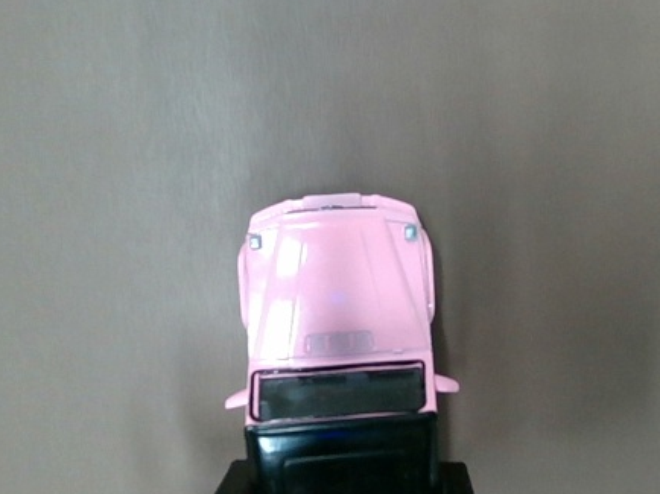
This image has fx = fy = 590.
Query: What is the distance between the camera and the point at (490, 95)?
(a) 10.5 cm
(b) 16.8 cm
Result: (b)
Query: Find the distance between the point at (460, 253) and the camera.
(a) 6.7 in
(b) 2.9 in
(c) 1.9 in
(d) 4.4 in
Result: (a)
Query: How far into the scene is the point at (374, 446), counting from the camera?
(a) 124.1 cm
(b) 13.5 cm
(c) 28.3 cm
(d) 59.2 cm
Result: (b)
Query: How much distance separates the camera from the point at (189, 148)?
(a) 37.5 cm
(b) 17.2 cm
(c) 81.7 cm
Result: (b)
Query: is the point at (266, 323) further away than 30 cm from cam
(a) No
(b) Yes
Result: (a)
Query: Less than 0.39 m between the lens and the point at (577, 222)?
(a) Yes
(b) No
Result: (a)
